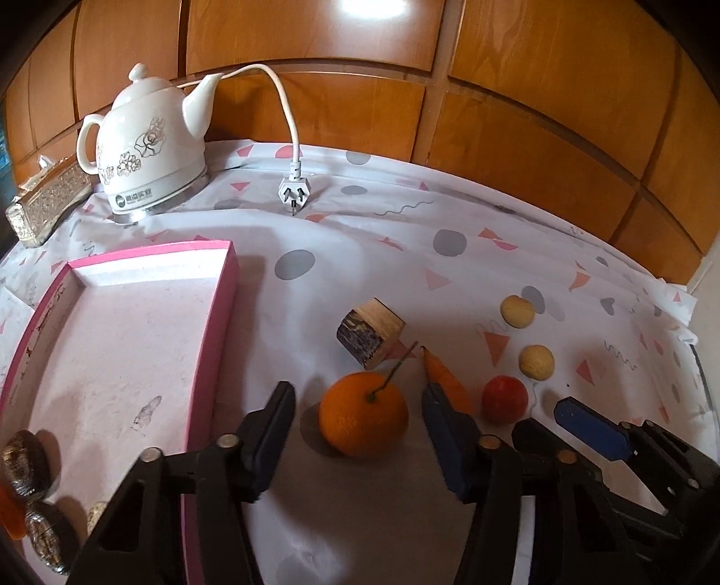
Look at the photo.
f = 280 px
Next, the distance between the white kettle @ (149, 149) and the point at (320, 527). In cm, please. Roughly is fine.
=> Just about 35 cm.
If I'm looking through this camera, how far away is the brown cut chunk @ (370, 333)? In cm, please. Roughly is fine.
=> Roughly 14 cm.
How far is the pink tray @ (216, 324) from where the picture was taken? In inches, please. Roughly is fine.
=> That's 5 in.
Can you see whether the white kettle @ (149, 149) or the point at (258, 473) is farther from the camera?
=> The white kettle @ (149, 149) is further.
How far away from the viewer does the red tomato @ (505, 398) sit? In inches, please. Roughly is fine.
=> Estimated at 5 in.
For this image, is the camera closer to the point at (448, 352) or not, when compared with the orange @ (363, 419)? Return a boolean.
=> false
